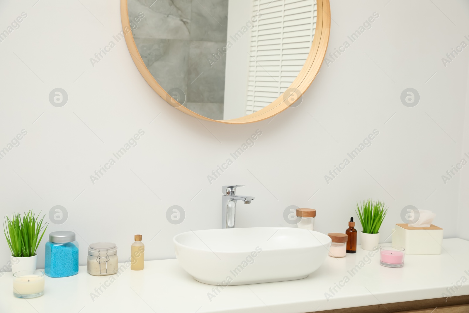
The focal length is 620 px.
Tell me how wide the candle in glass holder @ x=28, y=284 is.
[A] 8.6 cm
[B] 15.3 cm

[A]

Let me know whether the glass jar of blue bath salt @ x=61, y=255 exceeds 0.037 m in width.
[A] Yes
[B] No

[A]

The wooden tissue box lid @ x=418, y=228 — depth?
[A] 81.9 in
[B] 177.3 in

[A]

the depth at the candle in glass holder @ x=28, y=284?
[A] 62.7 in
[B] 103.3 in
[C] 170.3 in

[A]

